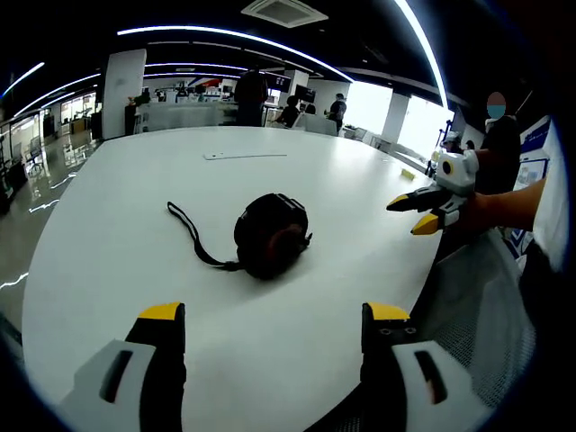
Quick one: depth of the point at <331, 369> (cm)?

13.5 cm

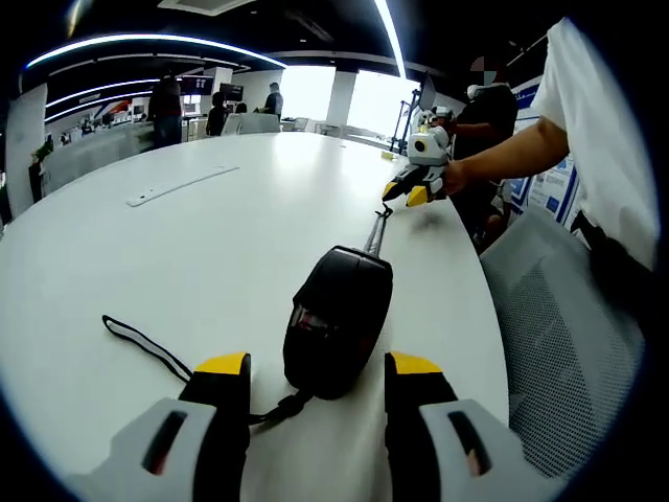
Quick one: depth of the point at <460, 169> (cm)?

37.6 cm

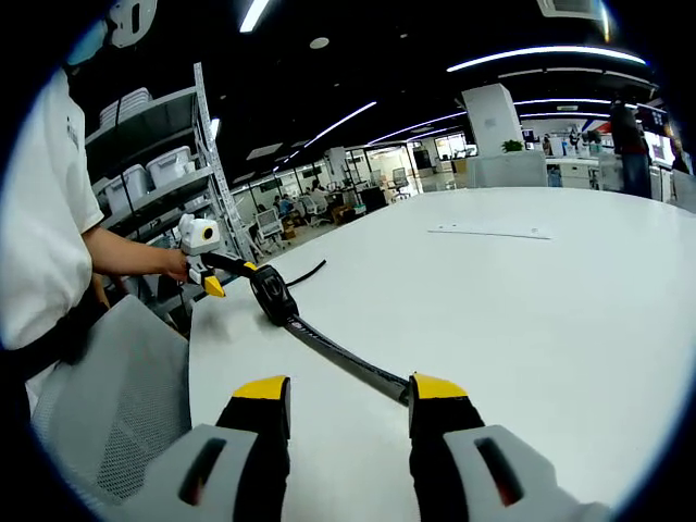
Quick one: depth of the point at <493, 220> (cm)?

46.7 cm

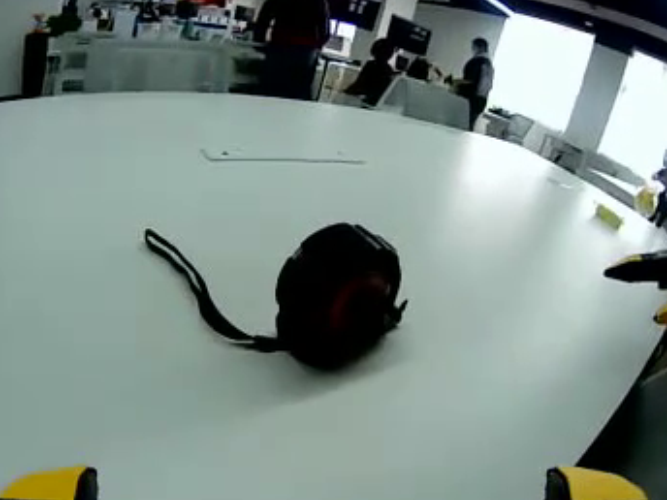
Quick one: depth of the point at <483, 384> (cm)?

28.9 cm

